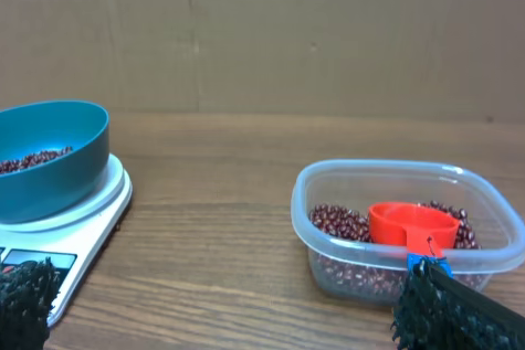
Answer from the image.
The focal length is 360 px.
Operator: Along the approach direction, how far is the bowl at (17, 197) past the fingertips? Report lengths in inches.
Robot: ~7.1 inches
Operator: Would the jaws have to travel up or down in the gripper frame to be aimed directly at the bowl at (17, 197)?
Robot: Down
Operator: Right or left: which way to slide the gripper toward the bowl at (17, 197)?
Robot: Left
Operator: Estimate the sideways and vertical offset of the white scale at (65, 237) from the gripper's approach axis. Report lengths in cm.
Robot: 15.5 centimetres to the left and 14.1 centimetres down
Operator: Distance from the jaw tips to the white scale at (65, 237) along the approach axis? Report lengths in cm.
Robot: ~19.5 centimetres
